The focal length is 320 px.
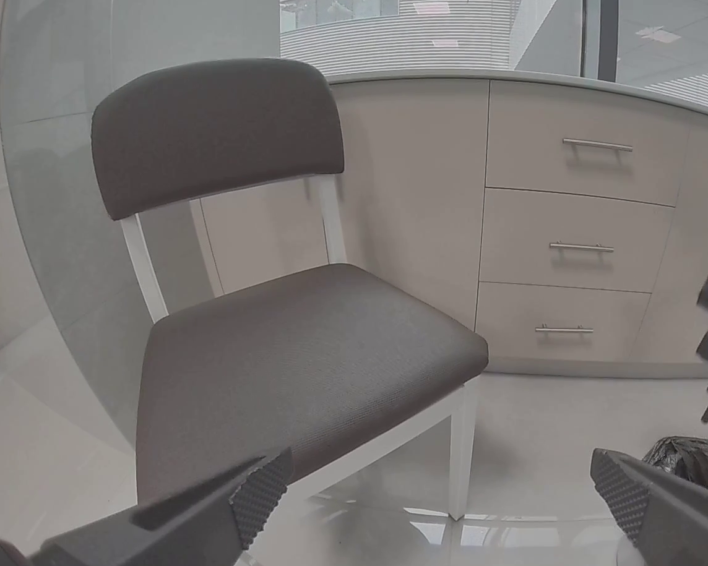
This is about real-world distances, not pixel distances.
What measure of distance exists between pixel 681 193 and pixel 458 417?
68.6 cm

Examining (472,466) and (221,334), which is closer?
(221,334)

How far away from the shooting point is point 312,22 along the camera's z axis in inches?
42.53

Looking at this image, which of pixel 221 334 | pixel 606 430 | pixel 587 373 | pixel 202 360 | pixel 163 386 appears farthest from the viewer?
pixel 587 373

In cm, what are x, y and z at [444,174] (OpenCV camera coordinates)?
(18.4, -23.1, 64.0)

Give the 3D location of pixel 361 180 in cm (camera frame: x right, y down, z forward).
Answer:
(1.2, -22.8, 70.9)

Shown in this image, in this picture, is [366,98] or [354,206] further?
[354,206]

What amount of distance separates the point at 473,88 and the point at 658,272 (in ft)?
1.993

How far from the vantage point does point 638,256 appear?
548mm

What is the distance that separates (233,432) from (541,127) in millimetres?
696

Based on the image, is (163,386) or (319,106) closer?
(163,386)

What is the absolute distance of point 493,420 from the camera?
72.7 cm

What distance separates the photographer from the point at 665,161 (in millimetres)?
445

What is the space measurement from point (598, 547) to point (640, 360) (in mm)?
531

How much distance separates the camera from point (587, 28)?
724 millimetres

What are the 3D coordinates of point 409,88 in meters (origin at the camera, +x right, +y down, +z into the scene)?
(0.096, -0.395, 0.589)

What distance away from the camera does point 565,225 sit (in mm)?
590

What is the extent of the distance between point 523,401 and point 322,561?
634 millimetres

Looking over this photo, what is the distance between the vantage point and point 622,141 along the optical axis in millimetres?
471

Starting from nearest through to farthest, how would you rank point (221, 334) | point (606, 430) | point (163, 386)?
point (163, 386)
point (221, 334)
point (606, 430)

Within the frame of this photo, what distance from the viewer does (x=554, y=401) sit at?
73.4cm

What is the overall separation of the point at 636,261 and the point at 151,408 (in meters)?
0.912

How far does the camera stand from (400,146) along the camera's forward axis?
648 millimetres
